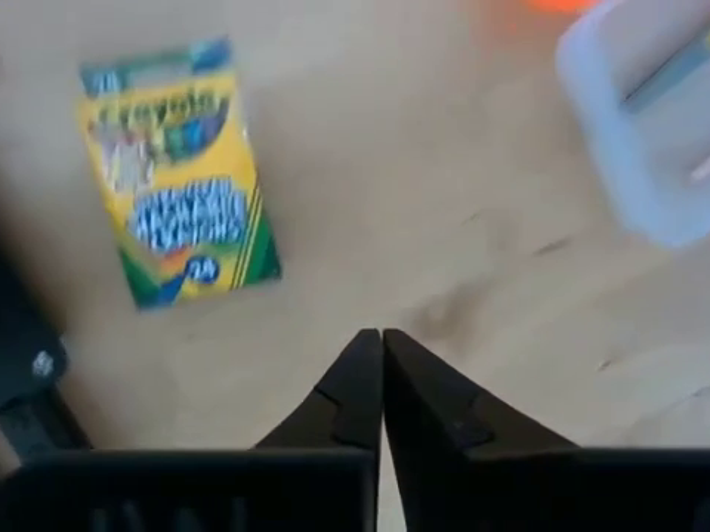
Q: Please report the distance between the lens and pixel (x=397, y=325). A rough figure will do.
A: 11in
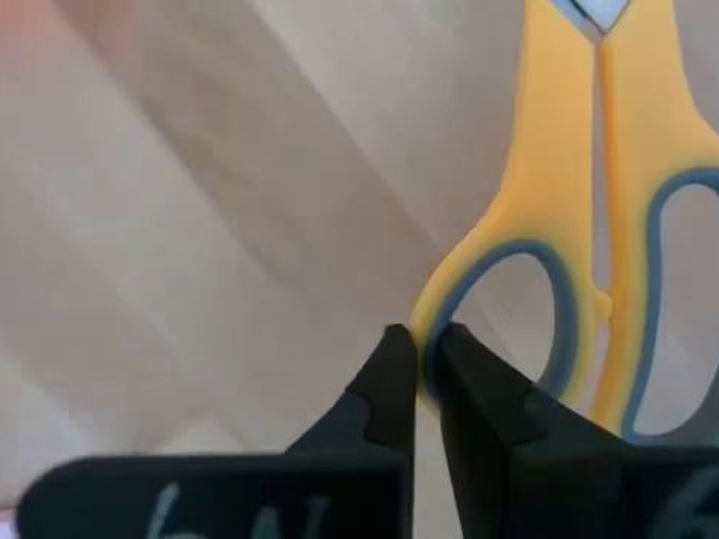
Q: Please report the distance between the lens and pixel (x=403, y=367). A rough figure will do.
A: 3in
